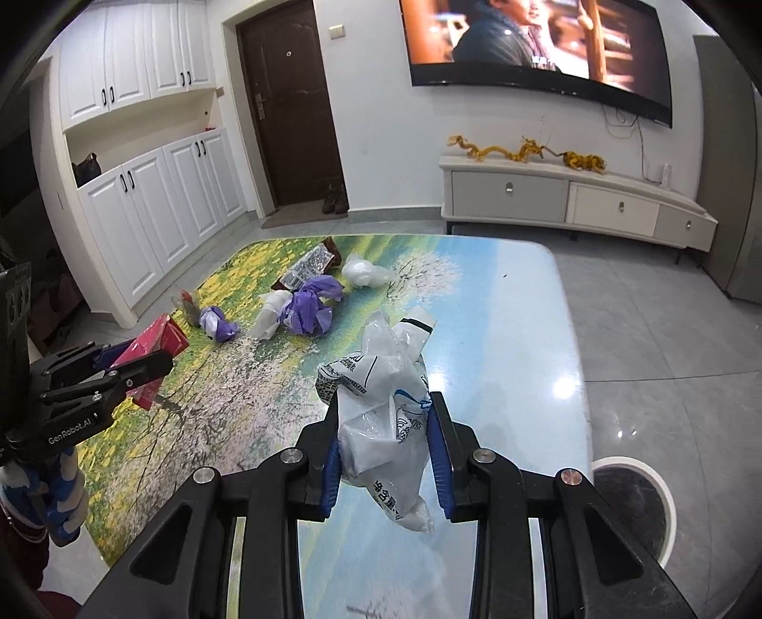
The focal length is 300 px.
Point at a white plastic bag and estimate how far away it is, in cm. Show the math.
Pixel: (361, 272)
Edges: (344, 265), (386, 284)
Size in the image = sqrt((386 - 344)^2 + (284 - 265)^2) = 46 px
True size: about 5.8 cm
Distance from the camera = focal length * true size / size in the image = 300 * 5.8 / 46 = 37.8 cm
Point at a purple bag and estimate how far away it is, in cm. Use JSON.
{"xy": [305, 316], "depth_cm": 29.0}
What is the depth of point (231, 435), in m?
0.225
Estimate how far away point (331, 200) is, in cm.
202.1
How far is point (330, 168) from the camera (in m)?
2.163
